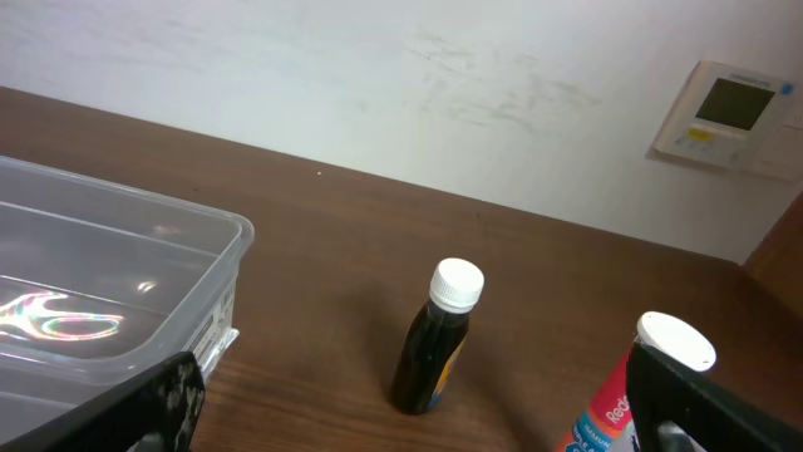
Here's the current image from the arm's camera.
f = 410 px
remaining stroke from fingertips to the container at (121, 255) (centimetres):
18.3
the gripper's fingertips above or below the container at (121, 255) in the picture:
below
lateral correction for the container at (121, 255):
left
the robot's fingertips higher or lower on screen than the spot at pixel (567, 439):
higher
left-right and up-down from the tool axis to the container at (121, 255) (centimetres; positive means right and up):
-20.1, -7.1
